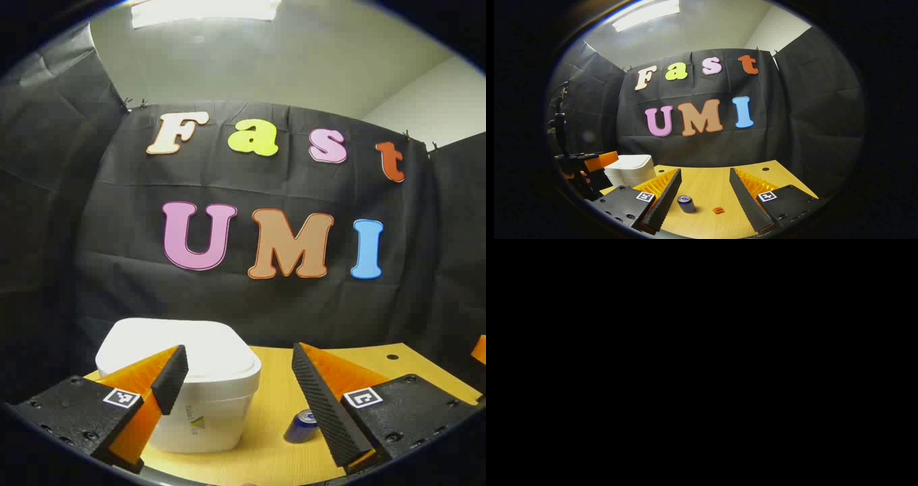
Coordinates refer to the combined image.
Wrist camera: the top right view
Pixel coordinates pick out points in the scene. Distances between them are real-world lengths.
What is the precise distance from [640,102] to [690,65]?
66.9 cm

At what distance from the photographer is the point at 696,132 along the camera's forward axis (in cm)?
92.5

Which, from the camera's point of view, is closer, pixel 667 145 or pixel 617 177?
pixel 617 177

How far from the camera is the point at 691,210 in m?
0.292

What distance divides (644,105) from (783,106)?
4.520ft

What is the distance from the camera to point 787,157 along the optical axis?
0.832m

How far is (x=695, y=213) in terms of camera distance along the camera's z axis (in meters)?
0.296

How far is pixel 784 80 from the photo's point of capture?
0.867 meters

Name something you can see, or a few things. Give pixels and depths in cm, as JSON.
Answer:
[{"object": "bin", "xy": [630, 171], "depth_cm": 25.8}, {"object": "small crumpled paper", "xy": [718, 210], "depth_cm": 30.9}, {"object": "can", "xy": [686, 203], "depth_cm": 28.3}, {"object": "desk", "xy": [710, 183], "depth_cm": 59.5}]

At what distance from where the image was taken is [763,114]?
0.905m

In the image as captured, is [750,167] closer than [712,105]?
Yes

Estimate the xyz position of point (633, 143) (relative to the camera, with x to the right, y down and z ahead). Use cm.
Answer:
(-74.7, 26.6, 93.5)

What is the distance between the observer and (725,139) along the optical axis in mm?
904

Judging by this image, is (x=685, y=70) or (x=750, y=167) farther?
(x=685, y=70)

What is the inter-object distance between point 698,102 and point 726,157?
0.594m

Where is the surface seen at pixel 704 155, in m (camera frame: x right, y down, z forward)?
(-0.007, 0.343, 0.903)

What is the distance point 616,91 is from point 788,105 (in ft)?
6.296

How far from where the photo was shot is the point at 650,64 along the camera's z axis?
1062mm
